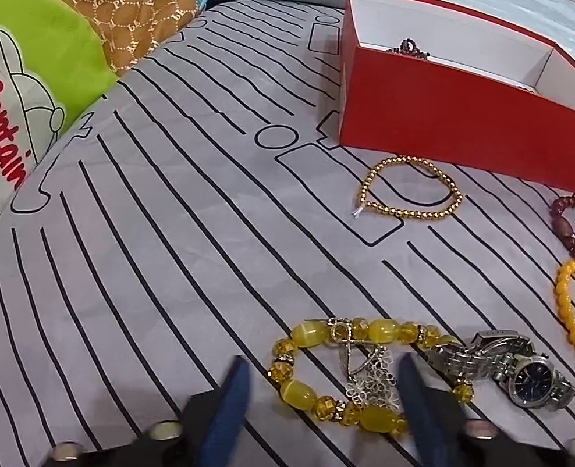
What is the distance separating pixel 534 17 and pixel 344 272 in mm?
646

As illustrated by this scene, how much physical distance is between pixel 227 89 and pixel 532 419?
272 mm

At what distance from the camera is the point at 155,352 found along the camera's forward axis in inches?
5.23

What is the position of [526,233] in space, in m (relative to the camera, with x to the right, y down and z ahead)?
(0.140, -0.003, 0.177)

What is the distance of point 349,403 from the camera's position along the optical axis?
121mm

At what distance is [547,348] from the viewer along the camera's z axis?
0.444 feet

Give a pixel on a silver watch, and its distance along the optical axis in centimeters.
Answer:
(513, 367), 12.3 centimeters

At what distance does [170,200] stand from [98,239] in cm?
4.3

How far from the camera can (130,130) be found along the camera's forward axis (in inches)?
8.42

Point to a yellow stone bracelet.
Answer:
(322, 391)

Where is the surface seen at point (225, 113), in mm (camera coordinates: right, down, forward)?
(-42, -79, 226)

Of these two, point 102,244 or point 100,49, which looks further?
point 100,49

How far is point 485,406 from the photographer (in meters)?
0.121

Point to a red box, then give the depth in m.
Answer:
(465,124), 0.180 m

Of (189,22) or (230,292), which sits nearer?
(230,292)

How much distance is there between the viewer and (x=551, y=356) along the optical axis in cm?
13.3

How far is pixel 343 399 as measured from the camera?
0.125 m

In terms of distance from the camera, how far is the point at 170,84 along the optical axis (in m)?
0.248

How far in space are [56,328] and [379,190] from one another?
17.7 centimetres

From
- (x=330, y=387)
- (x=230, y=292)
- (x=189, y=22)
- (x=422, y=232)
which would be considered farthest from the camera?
(x=189, y=22)

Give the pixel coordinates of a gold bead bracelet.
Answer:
[408,189]
